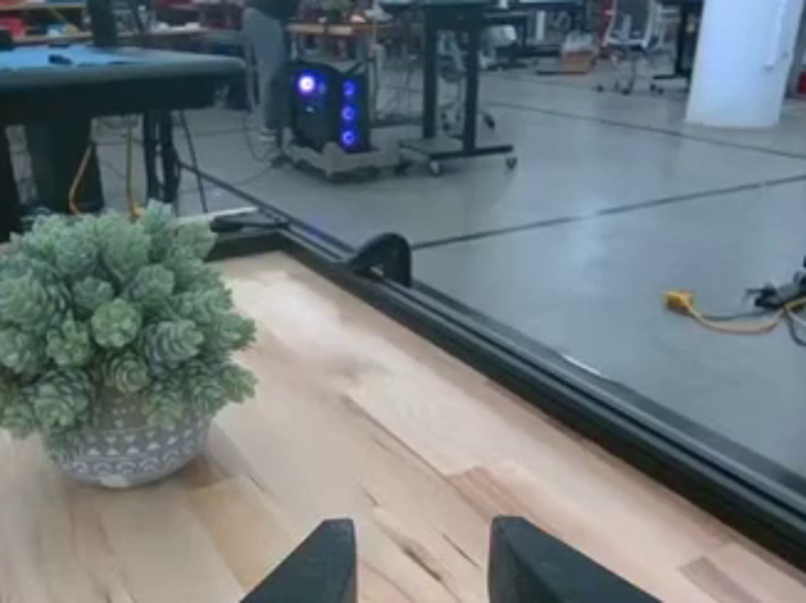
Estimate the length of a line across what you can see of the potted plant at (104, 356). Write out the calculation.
Physical span ≈ 13.8 cm
Edge pixels: (37, 222), (163, 474)
Span in pixels = √((163 − 37)² + (474 − 222)²) = 282 px
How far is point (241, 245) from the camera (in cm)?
79.8
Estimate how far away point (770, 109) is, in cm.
488.4
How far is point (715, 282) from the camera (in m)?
3.074
